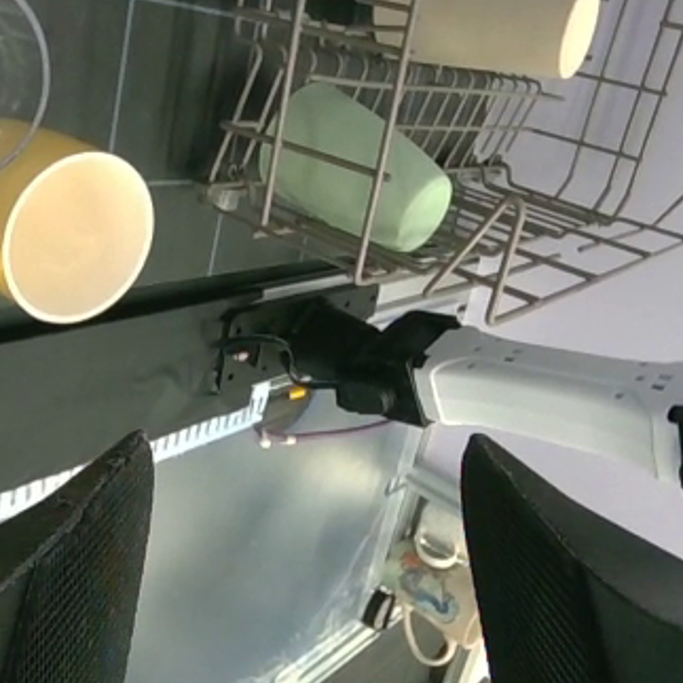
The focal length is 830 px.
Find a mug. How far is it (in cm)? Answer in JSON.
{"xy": [56, 229], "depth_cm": 36.2}
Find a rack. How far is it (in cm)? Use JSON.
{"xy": [536, 159], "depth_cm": 80.1}
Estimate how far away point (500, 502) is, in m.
0.114
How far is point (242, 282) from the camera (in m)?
0.643
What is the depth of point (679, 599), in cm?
7.6
